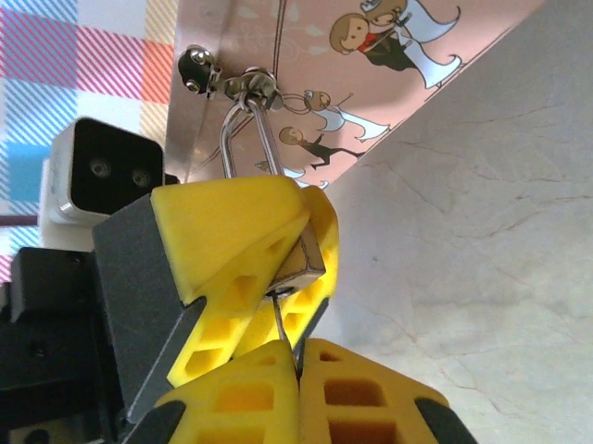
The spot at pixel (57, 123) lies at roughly 533 mm from the camera.
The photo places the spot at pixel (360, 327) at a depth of 234 mm.
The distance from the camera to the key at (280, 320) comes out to 112 mm.
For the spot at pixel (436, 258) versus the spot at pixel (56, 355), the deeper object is the spot at pixel (436, 258).
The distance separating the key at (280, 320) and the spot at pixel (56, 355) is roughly 66 mm.
